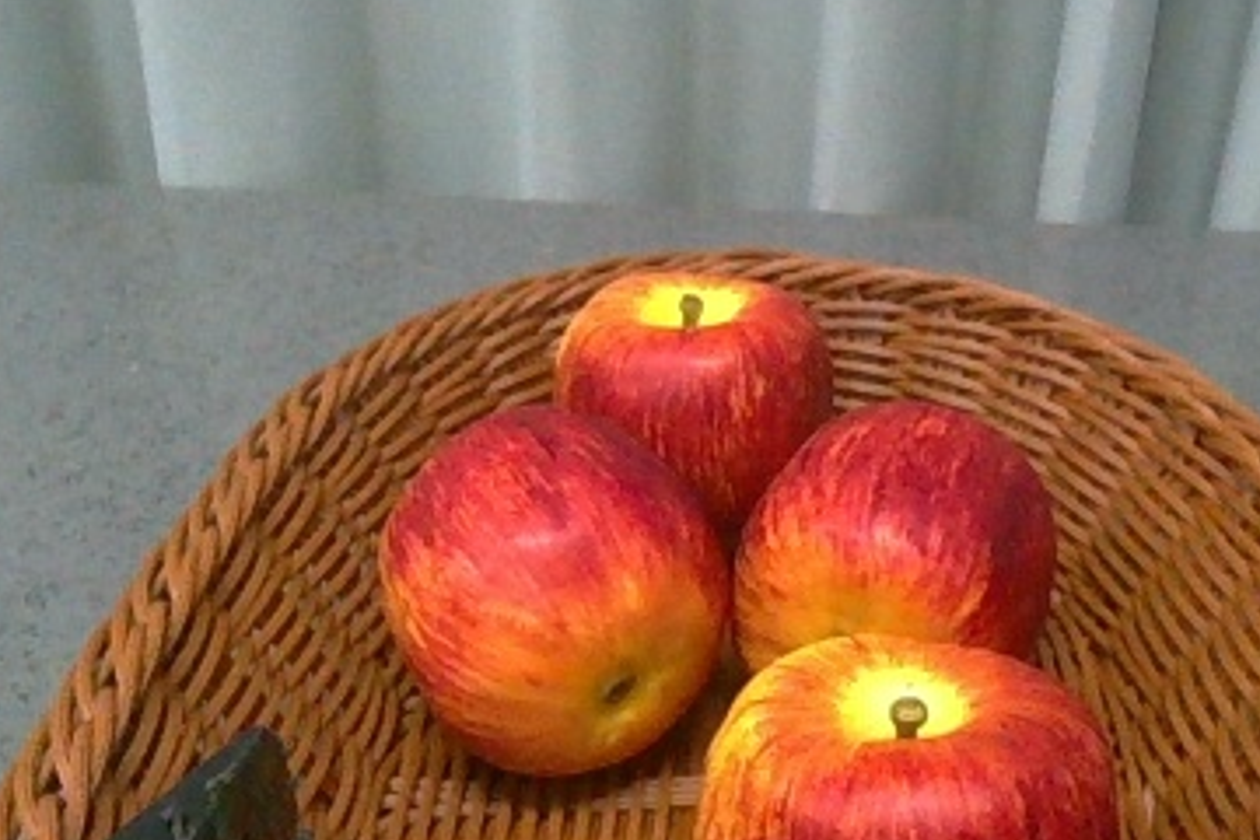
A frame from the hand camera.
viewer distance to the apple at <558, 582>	10.3 in
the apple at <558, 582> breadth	2.9 in
